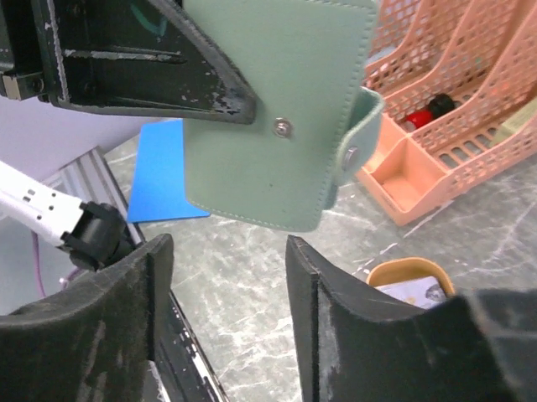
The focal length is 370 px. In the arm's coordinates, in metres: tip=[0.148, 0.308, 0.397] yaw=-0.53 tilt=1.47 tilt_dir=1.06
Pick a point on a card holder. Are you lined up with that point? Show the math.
Card holder: pixel (267, 167)
Spot straight below the gripper: (302, 382)
Error right in the image: about 0.016 m (measured parallel to the ground, though from here the point appears left of the landing spot)
Error up in the image: about 0.037 m
Image right, in the arm's axes = (cos(yaw), sin(yaw)) = (cos(-0.53), sin(-0.53)) = (0.863, -0.506)
Image up, in the arm's axes = (-sin(yaw), cos(yaw)) = (0.506, 0.863)
Move = error right * image right + error up * image up = 0.016 * (0.863, -0.506) + 0.037 * (0.506, 0.863) = (0.033, 0.024) m
Target = tip + move = (0.148, 0.308) + (0.033, 0.024) = (0.181, 0.332) m
Distance to move = sqrt(0.033^2 + 0.024^2) = 0.041 m
Lined up (within 0.02 m)? 0.041 >= 0.02, so no
